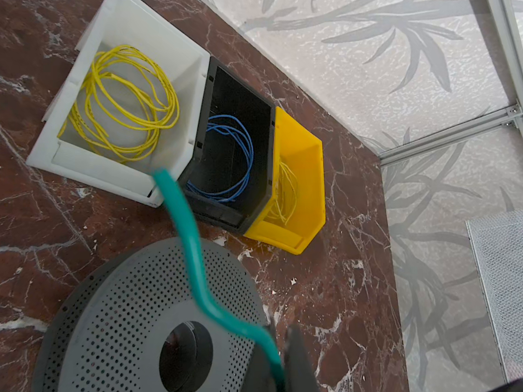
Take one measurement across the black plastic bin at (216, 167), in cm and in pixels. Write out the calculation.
Actual size ~ 18.3 cm
Edges: (215, 224), (251, 88)
Size in the image = sqrt((251 - 215)**2 + (224 - 88)**2) = 141 px
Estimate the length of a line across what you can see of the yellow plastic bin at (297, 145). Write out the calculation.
Actual size ~ 18.5 cm
Edges: (280, 247), (308, 131)
Size in the image = sqrt((308 - 280)**2 + (247 - 131)**2) = 119 px
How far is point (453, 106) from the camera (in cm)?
82.1
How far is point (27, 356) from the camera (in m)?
0.25
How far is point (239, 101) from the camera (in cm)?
45.4
